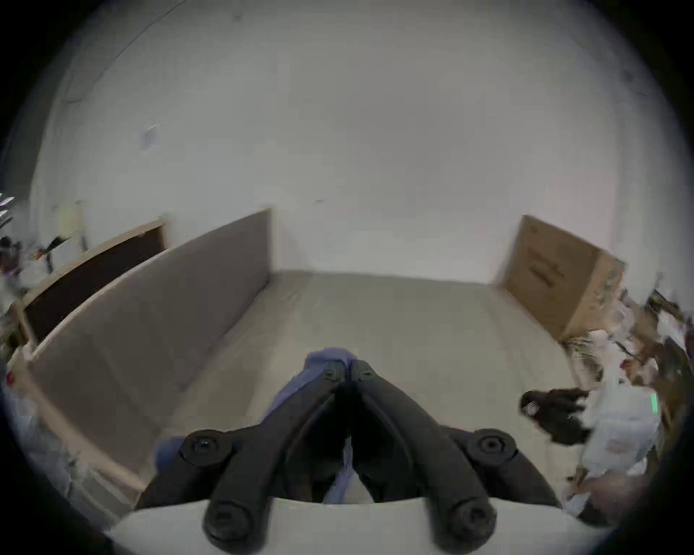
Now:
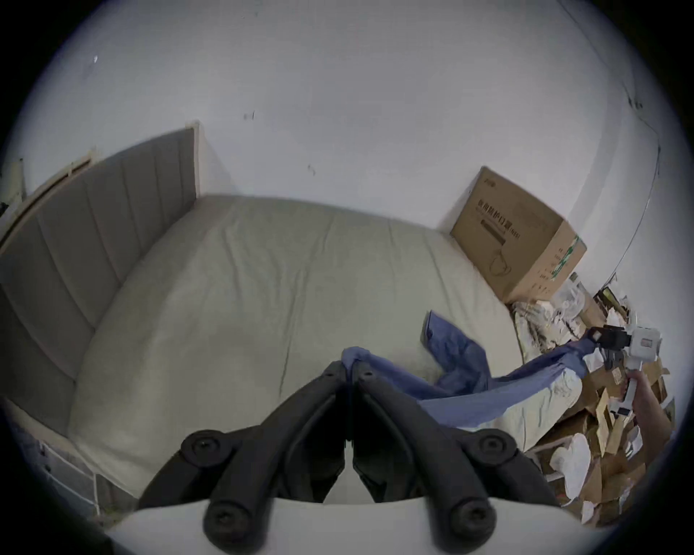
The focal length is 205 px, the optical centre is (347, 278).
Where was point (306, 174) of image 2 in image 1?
[371, 250]
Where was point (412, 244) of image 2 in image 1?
[473, 303]
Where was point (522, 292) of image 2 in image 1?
[574, 327]
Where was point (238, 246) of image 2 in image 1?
[324, 321]
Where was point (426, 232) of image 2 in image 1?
[480, 288]
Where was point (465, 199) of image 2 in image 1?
[512, 250]
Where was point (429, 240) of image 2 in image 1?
[484, 295]
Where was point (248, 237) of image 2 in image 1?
[331, 312]
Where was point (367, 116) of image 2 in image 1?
[417, 191]
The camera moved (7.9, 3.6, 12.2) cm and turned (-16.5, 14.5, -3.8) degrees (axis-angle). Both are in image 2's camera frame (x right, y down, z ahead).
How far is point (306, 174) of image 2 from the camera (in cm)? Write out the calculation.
Match in image 1: (371, 250)
Lens distortion: too large to triangulate
Depth by eye ≈ 90.5 cm
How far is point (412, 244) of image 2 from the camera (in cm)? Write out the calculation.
Match in image 1: (473, 303)
Lens distortion: too large to triangulate
Depth by eye ≈ 93.2 cm
